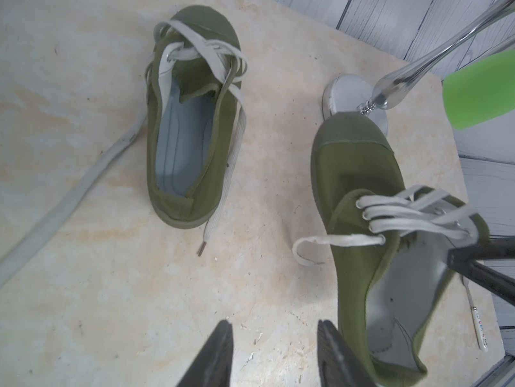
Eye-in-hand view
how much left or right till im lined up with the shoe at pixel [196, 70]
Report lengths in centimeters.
7.1 cm to the left, more or less.
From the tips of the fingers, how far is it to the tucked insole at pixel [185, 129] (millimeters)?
Around 193 mm, I'd say.
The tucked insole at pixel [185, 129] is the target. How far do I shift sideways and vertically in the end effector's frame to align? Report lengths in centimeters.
Move 8.4 cm to the left and 5.1 cm up.
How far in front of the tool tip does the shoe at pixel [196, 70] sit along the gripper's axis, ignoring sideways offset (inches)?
It's 7.3 in.
